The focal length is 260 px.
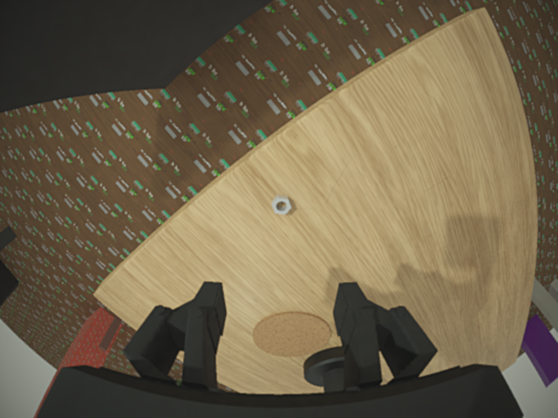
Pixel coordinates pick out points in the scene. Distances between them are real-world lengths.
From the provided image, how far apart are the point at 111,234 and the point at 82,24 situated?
3.818 feet

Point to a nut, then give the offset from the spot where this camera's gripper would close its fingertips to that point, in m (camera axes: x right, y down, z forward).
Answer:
[281, 209], offset (0.001, -0.040, 0.085)

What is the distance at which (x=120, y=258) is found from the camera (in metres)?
1.218

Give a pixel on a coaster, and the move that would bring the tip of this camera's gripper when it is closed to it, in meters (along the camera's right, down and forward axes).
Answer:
(291, 333), offset (0.013, 0.099, 0.153)

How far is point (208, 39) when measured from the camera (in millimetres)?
713

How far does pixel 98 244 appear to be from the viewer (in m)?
1.181

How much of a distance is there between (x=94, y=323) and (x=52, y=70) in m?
1.687

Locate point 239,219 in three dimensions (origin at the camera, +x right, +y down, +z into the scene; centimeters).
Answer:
(-3.2, 0.8, 20.3)

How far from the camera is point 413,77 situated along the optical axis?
0.498 feet

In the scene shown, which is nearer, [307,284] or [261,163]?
[261,163]

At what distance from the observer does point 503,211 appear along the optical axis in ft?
0.658

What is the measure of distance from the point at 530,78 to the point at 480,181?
143.7cm

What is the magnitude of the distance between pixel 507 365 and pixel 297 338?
2.342ft

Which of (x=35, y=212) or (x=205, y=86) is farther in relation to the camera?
(x=35, y=212)

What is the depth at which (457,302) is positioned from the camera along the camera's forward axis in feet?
0.849

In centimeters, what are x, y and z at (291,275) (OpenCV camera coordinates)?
(1.2, 6.1, 22.9)

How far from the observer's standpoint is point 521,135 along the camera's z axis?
0.164 metres

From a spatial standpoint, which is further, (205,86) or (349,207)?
(205,86)

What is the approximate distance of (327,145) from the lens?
0.580 feet
